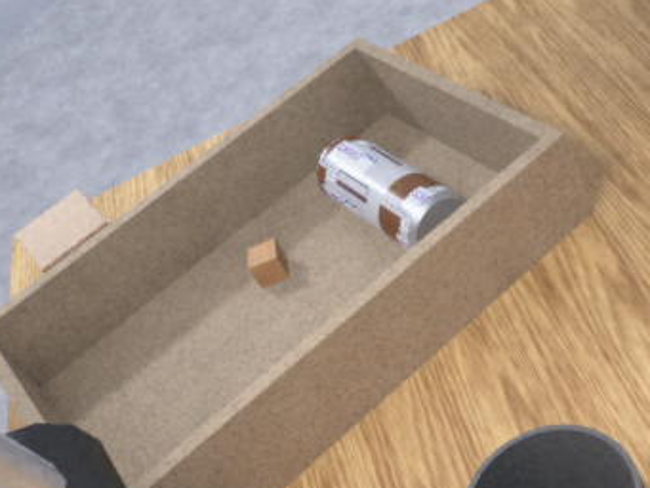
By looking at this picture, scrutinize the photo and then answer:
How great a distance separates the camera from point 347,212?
0.90m

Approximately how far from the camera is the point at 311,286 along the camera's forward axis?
0.85 m

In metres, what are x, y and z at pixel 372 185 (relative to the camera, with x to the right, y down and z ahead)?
(0.035, -0.042, 0.824)

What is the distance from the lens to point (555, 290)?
0.75 metres

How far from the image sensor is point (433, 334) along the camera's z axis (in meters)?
0.75

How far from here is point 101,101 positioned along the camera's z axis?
9.206 ft

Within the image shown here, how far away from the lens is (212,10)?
115.01 inches

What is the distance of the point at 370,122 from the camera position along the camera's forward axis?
3.176 ft

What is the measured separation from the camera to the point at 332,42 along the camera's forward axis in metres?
2.55

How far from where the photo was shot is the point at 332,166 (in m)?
0.86
